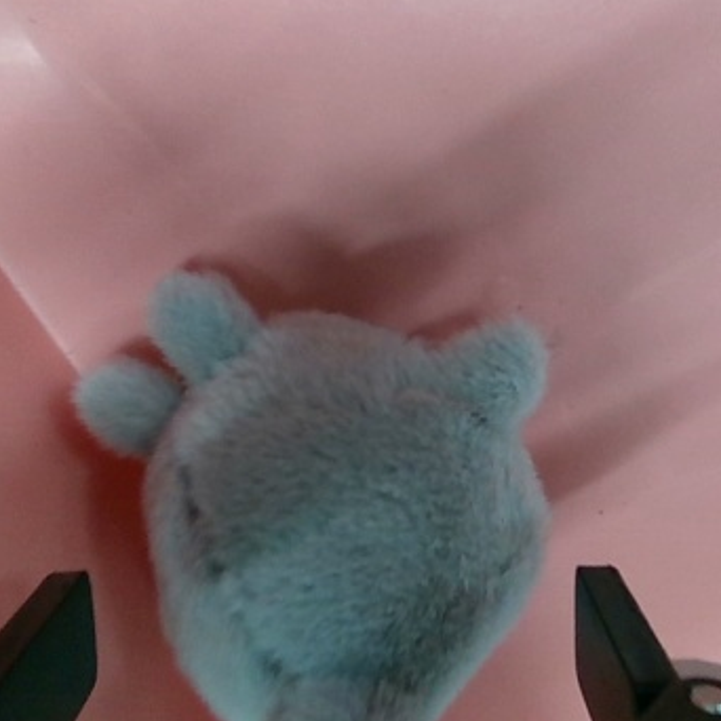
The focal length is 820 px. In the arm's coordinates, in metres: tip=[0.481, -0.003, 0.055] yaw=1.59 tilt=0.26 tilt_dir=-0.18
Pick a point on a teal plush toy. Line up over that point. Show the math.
Teal plush toy: pixel (348, 509)
Spot straight below the gripper: (334, 582)
Gap right in the image ≈ 0.003 m
Gap up in the image ≈ 0.020 m
Image right, in the arm's axes = (cos(yaw), sin(yaw)) = (cos(1.59), sin(1.59)) = (-0.019, 1.000)
Image up, in the arm's axes = (-sin(yaw), cos(yaw)) = (-1.000, -0.019)
Move = gap right × image right + gap up × image up = 0.003 × (-0.019, 1.000) + 0.020 × (-1.000, -0.019) = (-0.020, 0.003) m
New position = tip + move = (0.481, -0.003) + (-0.020, 0.003) = (0.461, 0.000) m
Distance to move = √((-0.020)² + 0.003²) = 0.02022 m
Lined up before the move (within 0.02 m)? 0.02022 ≥ 0.02, so no
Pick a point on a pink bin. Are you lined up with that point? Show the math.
Pink bin: pixel (667, 70)
Spot straight below the gripper: (334, 582)
Gap right in the image ≈ 0.072 m
Gap up in the image ≈ 0.094 m
Image right, in the arm's axes = (cos(yaw), sin(yaw)) = (cos(1.59), sin(1.59)) = (-0.019, 1.000)
Image up, in the arm's axes = (-sin(yaw), cos(yaw)) = (-1.000, -0.019)
Move = gap right × image right + gap up × image up = 0.072 × (-0.019, 1.000) + 0.094 × (-1.000, -0.019) = (-0.095, 0.070) m
New position = tip + move = (0.481, -0.003) + (-0.095, 0.070) = (0.386, 0.067) m
Distance to move = √((-0.095)² + 0.070²) = 0.118 m
Lined up (within 0.02 m)? 0.118 ≥ 0.02, so no
